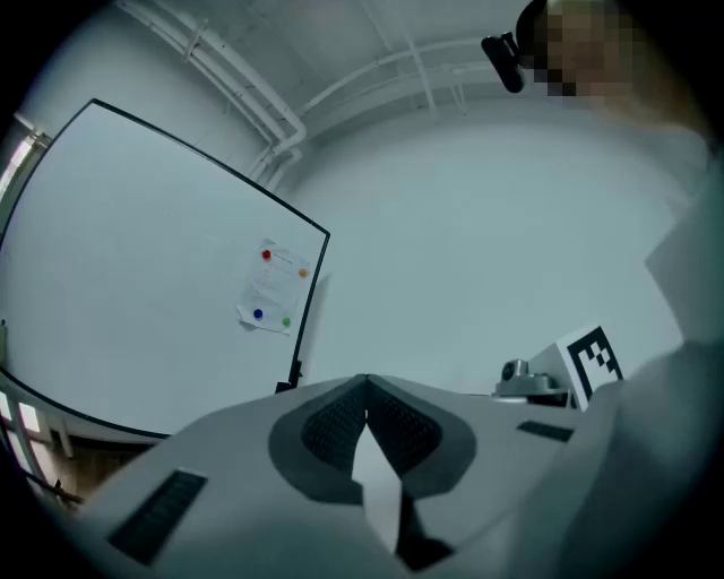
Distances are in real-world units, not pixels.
Let me check the distance from the spot at (413,222) to the spot at (233,395). 40.7 inches
how far is the spot at (302,225) from the spot at (369,154) in real life 44.2 inches
Depth estimate for the spot at (404,134), please. 45.8 inches
What's the 3D distance the spot at (312,232) to the spot at (404,134)? 52.8 inches
What's the distance to the spot at (369,154) from the camera position? 49.1 inches
At what distance from the camera does the spot at (287,255) appear? 23.9 inches
Please report the distance between the lens and the spot at (302,225). 25.9 inches
